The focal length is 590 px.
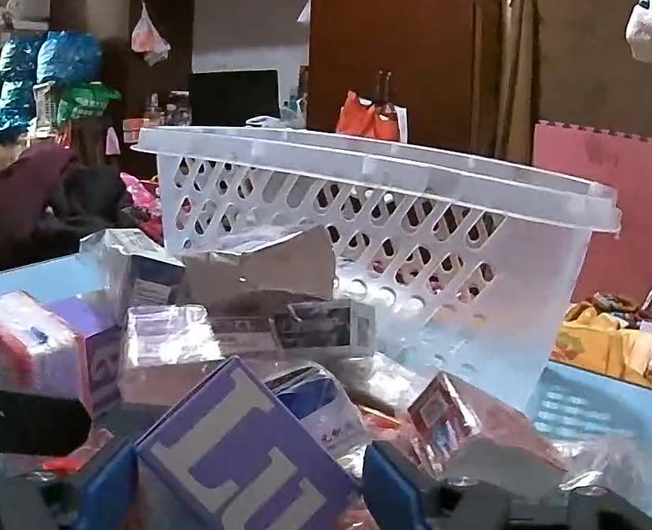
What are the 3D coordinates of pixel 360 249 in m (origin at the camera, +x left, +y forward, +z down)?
(-0.017, 0.290, -0.008)

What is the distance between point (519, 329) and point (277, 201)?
139 millimetres

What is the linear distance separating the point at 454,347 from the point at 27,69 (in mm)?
3485

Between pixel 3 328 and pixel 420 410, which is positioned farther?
pixel 420 410

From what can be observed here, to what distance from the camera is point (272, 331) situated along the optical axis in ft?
0.784

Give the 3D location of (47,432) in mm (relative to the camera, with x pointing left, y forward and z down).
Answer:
(75, 143, 45)

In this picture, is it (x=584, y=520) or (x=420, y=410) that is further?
(x=420, y=410)

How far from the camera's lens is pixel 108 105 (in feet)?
10.120

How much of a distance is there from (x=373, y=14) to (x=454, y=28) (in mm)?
364

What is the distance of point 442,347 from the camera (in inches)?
11.08

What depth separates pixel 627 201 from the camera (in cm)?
246.3

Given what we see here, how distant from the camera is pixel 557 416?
0.314m

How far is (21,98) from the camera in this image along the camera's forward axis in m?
3.034

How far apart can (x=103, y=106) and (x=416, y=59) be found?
1.731m

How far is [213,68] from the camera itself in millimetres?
3352

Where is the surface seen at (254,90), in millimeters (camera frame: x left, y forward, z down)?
(365, 3052, -936)

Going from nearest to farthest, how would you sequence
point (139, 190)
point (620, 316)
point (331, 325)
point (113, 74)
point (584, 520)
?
point (584, 520), point (331, 325), point (620, 316), point (139, 190), point (113, 74)

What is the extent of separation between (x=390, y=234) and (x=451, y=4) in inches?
91.49

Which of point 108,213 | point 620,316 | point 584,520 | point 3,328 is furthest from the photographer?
point 620,316

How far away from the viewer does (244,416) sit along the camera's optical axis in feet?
0.422

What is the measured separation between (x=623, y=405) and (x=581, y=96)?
8.551 ft

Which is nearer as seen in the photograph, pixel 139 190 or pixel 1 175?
pixel 1 175

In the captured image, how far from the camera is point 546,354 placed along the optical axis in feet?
0.963
